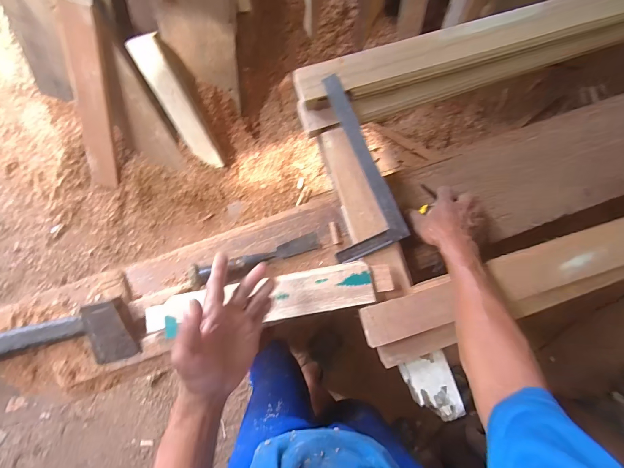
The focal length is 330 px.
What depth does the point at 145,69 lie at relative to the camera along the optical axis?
93.4 centimetres

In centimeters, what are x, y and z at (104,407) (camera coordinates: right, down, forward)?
(-77.7, 64.9, 121.5)

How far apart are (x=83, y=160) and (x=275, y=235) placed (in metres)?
0.997

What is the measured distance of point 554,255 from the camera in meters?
0.546

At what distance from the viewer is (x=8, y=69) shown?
4.132ft

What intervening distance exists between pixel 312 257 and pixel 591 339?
1.546m

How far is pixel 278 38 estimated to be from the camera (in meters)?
1.041

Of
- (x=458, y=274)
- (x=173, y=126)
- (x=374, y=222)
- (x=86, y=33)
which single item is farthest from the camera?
(x=173, y=126)

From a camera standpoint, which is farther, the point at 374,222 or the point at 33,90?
the point at 33,90

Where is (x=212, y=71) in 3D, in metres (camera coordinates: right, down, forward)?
(-0.302, -0.495, 0.992)

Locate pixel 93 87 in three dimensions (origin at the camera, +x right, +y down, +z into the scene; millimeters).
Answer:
(-657, -439, 976)

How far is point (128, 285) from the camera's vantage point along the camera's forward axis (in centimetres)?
60.7

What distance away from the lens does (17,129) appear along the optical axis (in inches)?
48.98

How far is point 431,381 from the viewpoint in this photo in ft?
1.932

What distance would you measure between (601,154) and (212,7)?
3.219 ft

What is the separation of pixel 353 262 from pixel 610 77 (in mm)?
1294

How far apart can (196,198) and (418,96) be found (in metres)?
0.896

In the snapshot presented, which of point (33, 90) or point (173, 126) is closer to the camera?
point (173, 126)

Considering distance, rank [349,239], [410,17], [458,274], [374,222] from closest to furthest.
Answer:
1. [458,274]
2. [374,222]
3. [349,239]
4. [410,17]

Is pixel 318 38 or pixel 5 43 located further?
pixel 5 43

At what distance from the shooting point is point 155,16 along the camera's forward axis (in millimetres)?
862

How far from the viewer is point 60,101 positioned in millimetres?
1177

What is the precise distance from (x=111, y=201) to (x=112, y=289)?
30.34 inches
